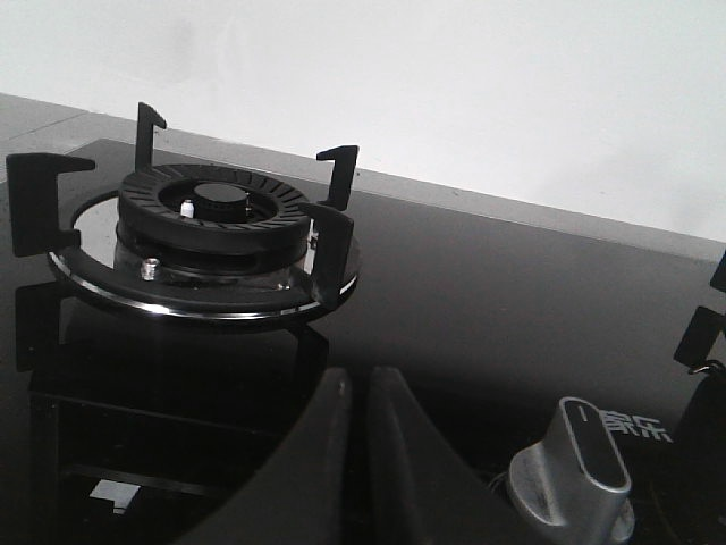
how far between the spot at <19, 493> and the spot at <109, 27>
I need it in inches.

roughly 19.6 inches

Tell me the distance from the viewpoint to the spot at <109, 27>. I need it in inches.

roughly 21.6 inches

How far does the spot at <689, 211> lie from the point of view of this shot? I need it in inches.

roughly 23.9 inches

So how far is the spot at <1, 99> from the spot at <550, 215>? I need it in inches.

roughly 22.3 inches

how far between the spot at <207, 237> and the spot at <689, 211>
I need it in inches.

roughly 21.2 inches

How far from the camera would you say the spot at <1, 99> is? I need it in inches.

roughly 22.2 inches

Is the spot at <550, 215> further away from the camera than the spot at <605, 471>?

yes

